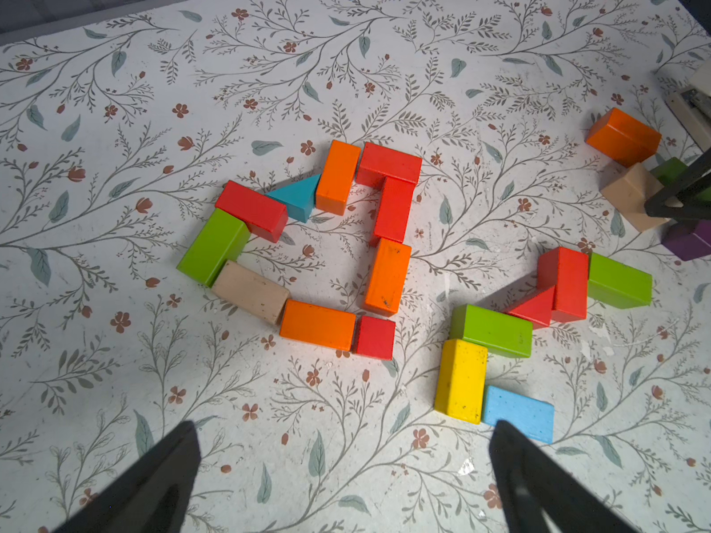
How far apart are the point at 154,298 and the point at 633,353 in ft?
1.498

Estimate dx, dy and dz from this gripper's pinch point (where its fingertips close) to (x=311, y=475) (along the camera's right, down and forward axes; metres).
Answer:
(-0.032, 0.108, 0.145)

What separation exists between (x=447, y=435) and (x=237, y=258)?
0.781 feet

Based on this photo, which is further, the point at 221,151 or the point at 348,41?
the point at 348,41

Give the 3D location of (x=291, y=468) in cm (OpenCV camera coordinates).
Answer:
(-5.2, 15.3, 24.0)

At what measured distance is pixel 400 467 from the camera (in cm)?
25.0

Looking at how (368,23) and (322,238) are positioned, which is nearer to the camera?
(322,238)

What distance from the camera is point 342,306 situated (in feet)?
0.917

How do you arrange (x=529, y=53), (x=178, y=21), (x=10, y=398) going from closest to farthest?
(x=10, y=398) < (x=178, y=21) < (x=529, y=53)

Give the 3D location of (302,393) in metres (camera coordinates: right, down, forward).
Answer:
(-0.046, 0.102, 0.256)

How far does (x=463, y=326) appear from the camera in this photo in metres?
0.262

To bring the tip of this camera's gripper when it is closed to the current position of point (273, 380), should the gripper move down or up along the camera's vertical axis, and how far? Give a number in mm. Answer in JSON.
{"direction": "down", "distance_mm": 42}

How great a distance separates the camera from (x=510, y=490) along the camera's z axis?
0.086 metres

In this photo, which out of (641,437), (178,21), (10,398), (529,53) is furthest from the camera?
(529,53)

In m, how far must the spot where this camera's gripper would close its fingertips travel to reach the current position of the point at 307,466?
0.182

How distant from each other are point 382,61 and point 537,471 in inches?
15.91

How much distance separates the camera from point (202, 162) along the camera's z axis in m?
0.301

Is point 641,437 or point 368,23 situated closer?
point 641,437

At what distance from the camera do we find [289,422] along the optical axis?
24.9cm

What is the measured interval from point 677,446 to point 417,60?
0.455m

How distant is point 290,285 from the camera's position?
27.9cm

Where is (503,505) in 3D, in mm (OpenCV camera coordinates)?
(43, 66, 90)

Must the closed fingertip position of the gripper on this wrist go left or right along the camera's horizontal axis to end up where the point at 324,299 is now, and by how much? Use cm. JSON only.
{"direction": "left", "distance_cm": 2.6}

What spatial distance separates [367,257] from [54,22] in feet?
1.467

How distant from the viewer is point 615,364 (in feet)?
0.979

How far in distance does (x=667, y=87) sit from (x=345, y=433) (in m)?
0.567

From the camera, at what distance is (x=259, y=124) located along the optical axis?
1.055 feet
